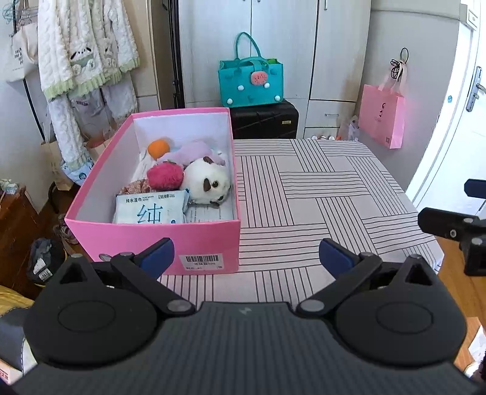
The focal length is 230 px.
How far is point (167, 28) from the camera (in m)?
1.05
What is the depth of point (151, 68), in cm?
104.7
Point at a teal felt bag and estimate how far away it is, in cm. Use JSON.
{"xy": [251, 82], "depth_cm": 92.2}
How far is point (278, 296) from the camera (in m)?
0.26
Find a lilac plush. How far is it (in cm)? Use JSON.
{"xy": [191, 152], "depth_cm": 39.0}
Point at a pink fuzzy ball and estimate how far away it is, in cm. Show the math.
Position in the image: (165, 175)
Edges: (164, 161), (166, 190)
Apparent size = √((166 − 164)² + (190 − 161)²) = 29 px
Real size ≈ 4.3 cm
Distance from the camera = focal length × real size ÷ apparent size = 230 × 4.3 ÷ 29 = 34.1 cm
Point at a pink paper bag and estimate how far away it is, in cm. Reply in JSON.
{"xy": [383, 117], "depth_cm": 91.6}
